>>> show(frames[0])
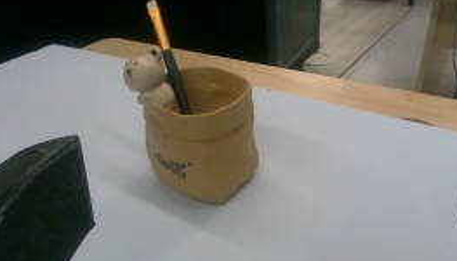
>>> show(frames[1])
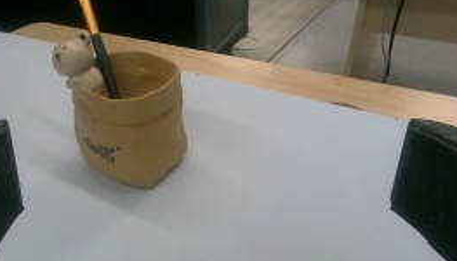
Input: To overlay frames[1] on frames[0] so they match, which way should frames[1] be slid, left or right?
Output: right
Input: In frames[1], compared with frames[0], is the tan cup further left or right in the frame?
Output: left
